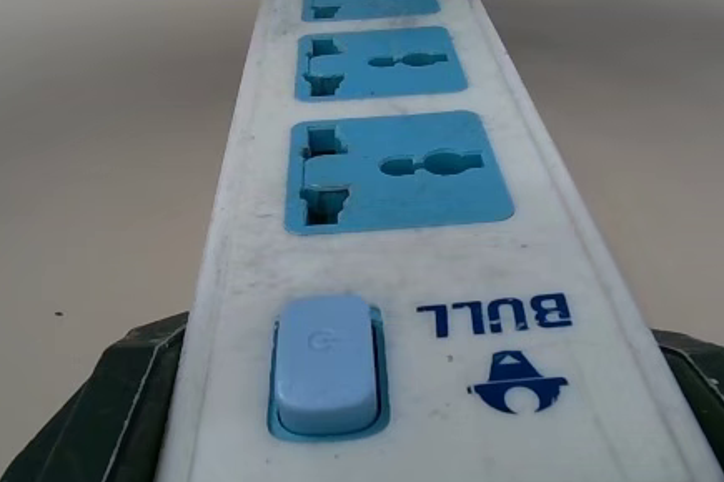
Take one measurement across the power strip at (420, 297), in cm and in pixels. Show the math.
Real span ≈ 5.5 cm
Opposite edges: (206, 253), (656, 346)
Apparent span = sqrt((656 - 206)^2 + (346 - 253)^2) = 460 px
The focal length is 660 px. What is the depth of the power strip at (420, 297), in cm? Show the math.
Distance = focal length * real span / apparent span = 660 * 5.5 / 460 = 7.9 cm
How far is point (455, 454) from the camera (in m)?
0.062
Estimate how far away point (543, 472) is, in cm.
6.1
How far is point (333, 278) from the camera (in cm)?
7.9
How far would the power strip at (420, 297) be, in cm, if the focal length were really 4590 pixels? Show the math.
Distance = focal length * real span / apparent span = 4590 * 5.5 / 460 = 54.9 cm
